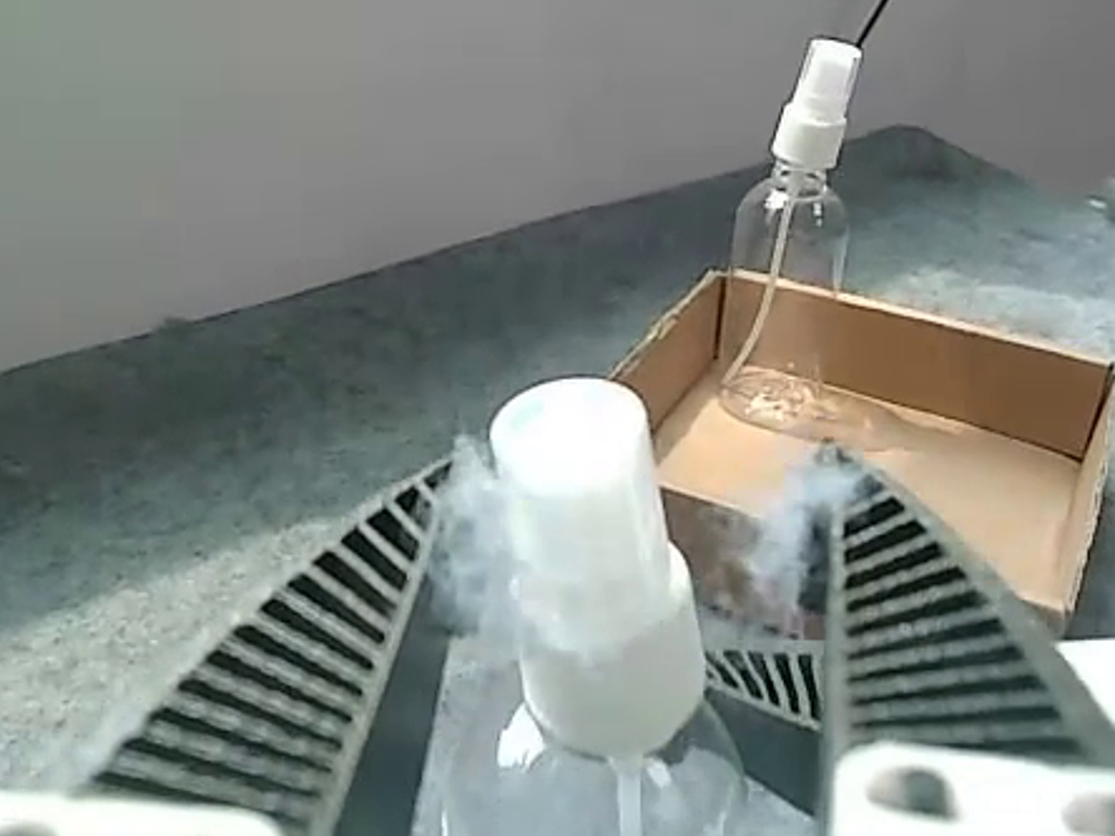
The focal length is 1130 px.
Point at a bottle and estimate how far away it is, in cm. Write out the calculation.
Pixel: (789, 234)
Opposite edges: (735, 229), (848, 241)
Apparent span = sqrt((848 - 735)^2 + (241 - 229)^2) = 114 px
Real span: about 4.2 cm
Distance from the camera = focal length * real span / apparent span = 1130 * 4.2 / 114 = 41.6 cm
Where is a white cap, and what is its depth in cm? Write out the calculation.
Pixel: (807, 141)
Opposite edges: (800, 165), (834, 42)
Apparent span = sqrt((834 - 800)^2 + (165 - 42)^2) = 128 px
Real span: about 4.3 cm
Distance from the camera = focal length * real span / apparent span = 1130 * 4.3 / 128 = 38.0 cm
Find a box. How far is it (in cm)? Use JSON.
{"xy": [985, 423], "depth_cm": 44.5}
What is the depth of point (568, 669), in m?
0.120
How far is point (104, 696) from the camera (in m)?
0.327
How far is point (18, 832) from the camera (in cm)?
7.2
